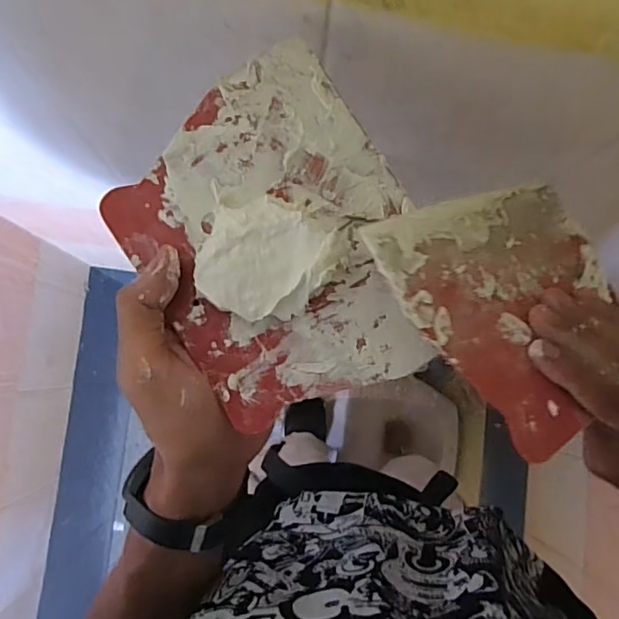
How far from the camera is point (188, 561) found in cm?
33.4

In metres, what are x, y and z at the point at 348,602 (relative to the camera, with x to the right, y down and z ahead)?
(0.024, 0.171, 0.304)

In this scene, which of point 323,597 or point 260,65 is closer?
point 260,65

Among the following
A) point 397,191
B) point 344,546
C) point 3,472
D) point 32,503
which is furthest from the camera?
point 32,503

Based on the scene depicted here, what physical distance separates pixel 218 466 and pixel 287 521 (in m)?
0.21

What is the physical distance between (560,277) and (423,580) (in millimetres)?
217

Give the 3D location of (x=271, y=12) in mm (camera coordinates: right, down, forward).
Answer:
(-18, -155, 286)

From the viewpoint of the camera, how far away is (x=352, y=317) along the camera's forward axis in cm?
26.1

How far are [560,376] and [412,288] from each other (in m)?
0.09

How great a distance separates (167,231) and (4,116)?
0.32 m

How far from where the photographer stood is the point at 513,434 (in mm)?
236

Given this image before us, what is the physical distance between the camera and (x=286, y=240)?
25.1 cm

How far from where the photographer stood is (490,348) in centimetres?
25.2

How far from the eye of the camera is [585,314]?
0.28 m

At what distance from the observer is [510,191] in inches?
12.45

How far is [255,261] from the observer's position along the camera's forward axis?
251 millimetres

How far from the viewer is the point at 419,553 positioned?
388mm

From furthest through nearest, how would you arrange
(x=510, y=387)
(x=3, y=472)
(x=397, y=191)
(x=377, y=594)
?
1. (x=3, y=472)
2. (x=377, y=594)
3. (x=397, y=191)
4. (x=510, y=387)

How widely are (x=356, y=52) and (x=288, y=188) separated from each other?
98mm

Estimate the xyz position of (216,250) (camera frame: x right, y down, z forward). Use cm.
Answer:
(-4.2, -2.7, 25.3)

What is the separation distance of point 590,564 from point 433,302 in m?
0.98

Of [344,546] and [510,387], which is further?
[344,546]

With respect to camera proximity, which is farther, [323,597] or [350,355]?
[323,597]
